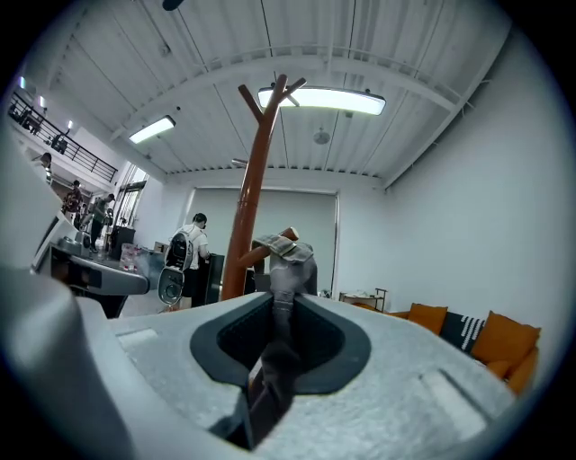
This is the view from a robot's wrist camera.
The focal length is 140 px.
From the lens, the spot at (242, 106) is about 52.7 in away.
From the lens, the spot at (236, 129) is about 68.0 in away.
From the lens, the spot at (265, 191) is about 111.3 in away.
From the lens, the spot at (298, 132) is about 67.8 in away.
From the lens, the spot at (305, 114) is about 55.8 in away.
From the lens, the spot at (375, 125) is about 52.5 in away.
